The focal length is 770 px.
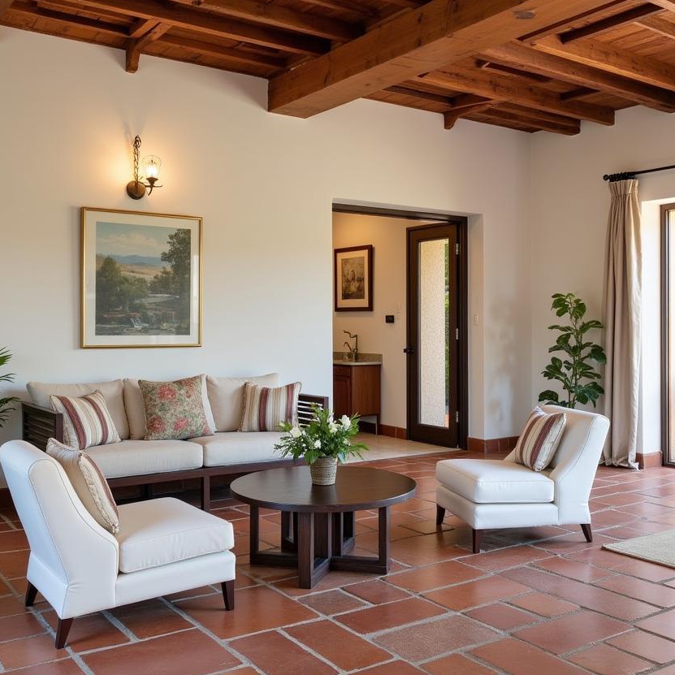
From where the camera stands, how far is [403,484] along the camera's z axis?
4.13 m

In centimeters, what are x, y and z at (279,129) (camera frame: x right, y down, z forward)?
(-48, -172, 635)

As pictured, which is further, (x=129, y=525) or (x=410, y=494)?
(x=410, y=494)

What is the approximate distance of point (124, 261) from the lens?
5.67m

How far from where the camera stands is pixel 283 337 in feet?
21.1

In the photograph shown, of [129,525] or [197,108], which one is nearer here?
[129,525]

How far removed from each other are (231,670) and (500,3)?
11.6 ft

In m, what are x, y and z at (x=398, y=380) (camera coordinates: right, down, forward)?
(0.69, 0.48, 8.67)

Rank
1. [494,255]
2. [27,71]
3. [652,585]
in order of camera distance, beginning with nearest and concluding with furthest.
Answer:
[652,585]
[27,71]
[494,255]

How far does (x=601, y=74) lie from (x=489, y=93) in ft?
2.93

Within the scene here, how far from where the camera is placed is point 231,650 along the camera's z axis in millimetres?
3013

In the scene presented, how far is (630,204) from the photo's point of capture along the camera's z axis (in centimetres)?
695

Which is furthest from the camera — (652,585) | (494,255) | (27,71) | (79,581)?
(494,255)

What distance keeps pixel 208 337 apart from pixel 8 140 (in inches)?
78.9

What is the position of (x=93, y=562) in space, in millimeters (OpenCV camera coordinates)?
(-954, 881, 3026)

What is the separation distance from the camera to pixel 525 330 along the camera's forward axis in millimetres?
8026

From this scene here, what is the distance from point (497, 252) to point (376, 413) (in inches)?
94.3

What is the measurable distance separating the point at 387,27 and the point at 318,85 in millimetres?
808

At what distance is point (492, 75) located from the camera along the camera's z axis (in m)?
6.26

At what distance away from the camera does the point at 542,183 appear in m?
7.95

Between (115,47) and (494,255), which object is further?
(494,255)

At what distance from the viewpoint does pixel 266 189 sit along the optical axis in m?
6.30

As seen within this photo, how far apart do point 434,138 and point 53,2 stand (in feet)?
11.9
